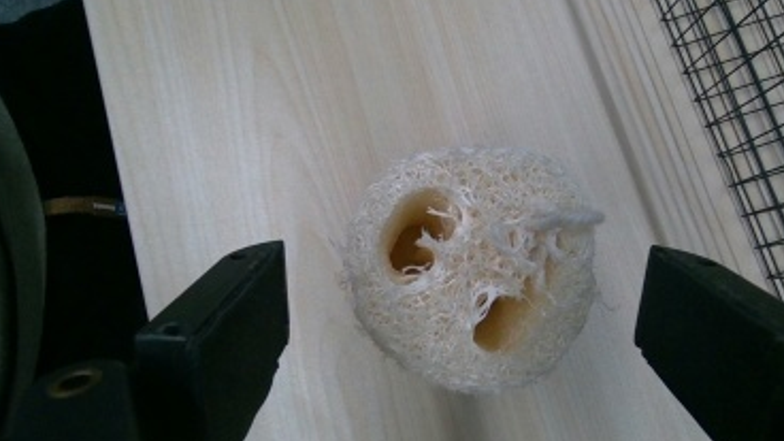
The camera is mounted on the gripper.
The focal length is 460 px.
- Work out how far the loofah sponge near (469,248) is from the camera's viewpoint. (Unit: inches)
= 4
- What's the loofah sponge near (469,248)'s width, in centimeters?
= 6
